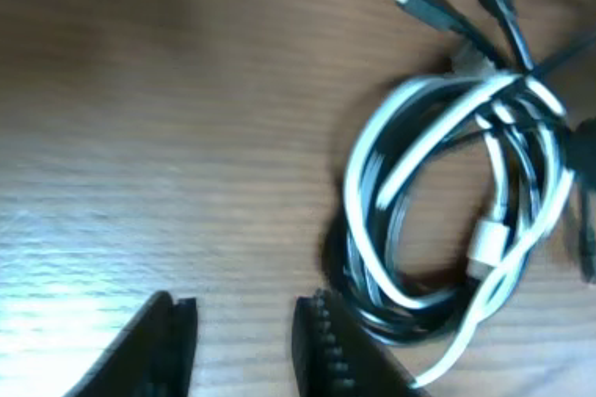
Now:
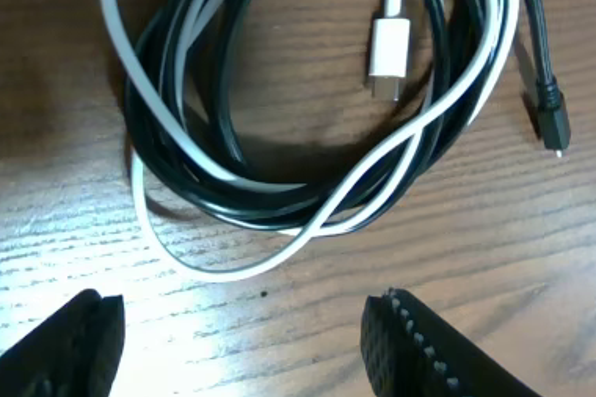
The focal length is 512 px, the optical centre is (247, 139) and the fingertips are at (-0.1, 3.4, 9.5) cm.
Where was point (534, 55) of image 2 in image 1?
[582, 213]
